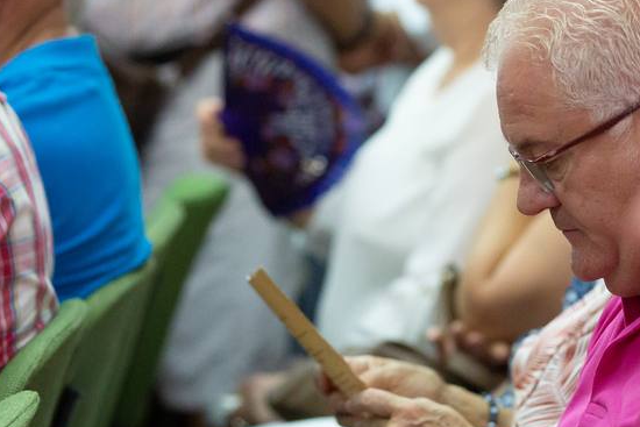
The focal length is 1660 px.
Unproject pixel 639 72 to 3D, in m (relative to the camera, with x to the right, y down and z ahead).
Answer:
(0.34, -0.15, 1.82)

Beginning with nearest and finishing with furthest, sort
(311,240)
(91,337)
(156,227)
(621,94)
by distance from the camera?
1. (621,94)
2. (91,337)
3. (156,227)
4. (311,240)

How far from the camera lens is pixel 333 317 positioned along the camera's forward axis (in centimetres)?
341

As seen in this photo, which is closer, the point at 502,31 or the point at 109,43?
the point at 502,31

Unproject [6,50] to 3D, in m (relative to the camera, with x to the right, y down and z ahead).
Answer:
(-0.54, -0.28, 2.86)

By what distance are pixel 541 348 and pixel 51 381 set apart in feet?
2.16

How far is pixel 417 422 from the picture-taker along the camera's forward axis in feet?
7.16

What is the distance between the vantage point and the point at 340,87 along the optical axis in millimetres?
3427

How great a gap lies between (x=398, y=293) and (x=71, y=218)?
74cm

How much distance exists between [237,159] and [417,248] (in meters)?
0.58

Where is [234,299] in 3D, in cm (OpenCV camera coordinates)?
(-21, 21, 405)

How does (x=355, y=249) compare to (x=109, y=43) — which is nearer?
(x=355, y=249)

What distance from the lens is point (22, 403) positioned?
1821 mm

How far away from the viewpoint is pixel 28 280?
226 centimetres

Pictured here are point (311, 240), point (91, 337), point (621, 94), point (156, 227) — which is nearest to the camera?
point (621, 94)

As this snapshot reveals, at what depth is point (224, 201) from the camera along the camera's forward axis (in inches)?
142

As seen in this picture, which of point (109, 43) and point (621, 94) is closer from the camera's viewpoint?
point (621, 94)

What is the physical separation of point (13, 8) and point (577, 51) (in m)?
1.32

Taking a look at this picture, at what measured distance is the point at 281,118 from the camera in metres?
3.47

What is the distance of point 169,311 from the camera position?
3398 mm

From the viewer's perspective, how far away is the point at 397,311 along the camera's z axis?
3.11 m

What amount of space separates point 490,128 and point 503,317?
43 centimetres

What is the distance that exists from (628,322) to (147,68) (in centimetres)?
251
